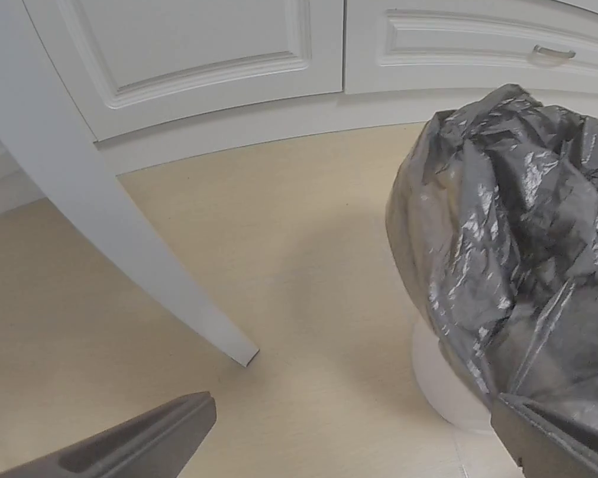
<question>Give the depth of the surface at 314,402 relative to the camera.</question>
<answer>Roughly 29.6 cm.</answer>
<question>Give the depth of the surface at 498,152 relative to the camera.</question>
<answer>Roughly 12.3 cm.</answer>
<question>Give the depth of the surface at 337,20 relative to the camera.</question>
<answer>Roughly 35.8 cm.</answer>
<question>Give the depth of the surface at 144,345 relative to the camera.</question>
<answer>Roughly 35.0 cm.</answer>
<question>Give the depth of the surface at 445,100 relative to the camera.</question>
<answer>Roughly 48.9 cm.</answer>
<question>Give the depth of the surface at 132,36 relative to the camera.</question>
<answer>Roughly 33.4 cm.</answer>
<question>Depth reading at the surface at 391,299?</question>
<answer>Around 35.0 cm.</answer>
